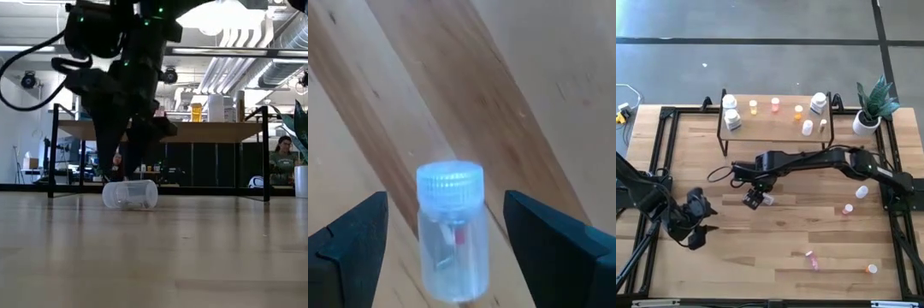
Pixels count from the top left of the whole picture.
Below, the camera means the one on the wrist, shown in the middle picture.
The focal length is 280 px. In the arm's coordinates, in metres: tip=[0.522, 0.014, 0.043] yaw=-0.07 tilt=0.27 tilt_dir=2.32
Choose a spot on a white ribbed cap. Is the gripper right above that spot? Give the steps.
White ribbed cap: pixel (450, 185)
Spot straight below the gripper: (452, 192)
Gap right in the image ~ -0.001 m
Gap up in the image ~ 0.004 m
Image right, in the arm's axes = (cos(yaw), sin(yaw)) = (cos(-0.07), sin(-0.07)) = (0.998, -0.070)
Image up, in the arm's axes = (-sin(yaw), cos(yaw)) = (0.070, 0.998)
Move = gap right * image right + gap up * image up = -0.001 * (0.998, -0.070) + 0.004 * (0.070, 0.998) = (-0.001, 0.004) m
New position = tip + move = (0.522, 0.014) + (-0.001, 0.004) = (0.521, 0.018) m
Distance to move = sqrt((-0.001)**2 + 0.004**2) = 0.004 m
Lined up (within 0.02 m)? 0.004 < 0.02, so yes
